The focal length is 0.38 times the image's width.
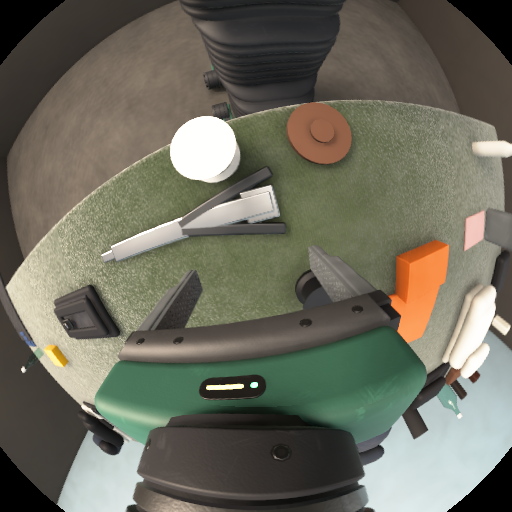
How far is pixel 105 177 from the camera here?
2.956 ft

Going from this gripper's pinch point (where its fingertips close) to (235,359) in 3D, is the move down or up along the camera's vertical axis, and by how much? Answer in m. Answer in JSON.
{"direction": "down", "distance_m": 0.021}

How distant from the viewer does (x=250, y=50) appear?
0.209 meters

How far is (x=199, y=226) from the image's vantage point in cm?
27.2

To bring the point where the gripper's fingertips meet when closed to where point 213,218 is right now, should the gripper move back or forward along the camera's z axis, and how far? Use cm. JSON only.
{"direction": "forward", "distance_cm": 8.4}

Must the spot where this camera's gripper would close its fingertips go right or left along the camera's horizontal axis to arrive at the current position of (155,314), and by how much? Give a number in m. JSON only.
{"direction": "left", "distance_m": 0.064}

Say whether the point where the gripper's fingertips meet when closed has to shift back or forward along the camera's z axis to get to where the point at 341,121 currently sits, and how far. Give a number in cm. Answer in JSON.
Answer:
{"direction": "forward", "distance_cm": 3.3}

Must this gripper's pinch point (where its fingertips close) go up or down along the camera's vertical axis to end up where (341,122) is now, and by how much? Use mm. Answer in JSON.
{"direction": "up", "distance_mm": 213}

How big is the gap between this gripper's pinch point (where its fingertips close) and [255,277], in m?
0.127

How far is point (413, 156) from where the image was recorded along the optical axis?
0.238 meters

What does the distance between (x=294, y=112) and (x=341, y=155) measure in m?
0.093

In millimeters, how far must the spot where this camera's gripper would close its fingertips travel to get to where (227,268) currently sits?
127

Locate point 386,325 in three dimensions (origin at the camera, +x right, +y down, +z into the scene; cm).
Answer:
(4.6, 2.5, 5.4)

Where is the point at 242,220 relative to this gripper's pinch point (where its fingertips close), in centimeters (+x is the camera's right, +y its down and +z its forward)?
(-1.7, -6.4, 8.6)

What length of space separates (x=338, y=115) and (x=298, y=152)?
94 millimetres

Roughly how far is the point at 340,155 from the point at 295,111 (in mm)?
92

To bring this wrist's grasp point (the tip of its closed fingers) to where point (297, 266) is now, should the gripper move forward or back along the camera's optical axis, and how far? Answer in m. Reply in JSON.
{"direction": "forward", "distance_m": 0.119}

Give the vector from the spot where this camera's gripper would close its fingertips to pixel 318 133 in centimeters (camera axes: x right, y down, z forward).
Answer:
(9.0, -18.5, 3.7)

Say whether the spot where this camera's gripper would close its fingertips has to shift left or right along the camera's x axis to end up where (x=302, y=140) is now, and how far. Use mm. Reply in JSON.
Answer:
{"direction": "right", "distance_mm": 68}

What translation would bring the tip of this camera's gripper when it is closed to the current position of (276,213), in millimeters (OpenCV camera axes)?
(32, -74, 83)
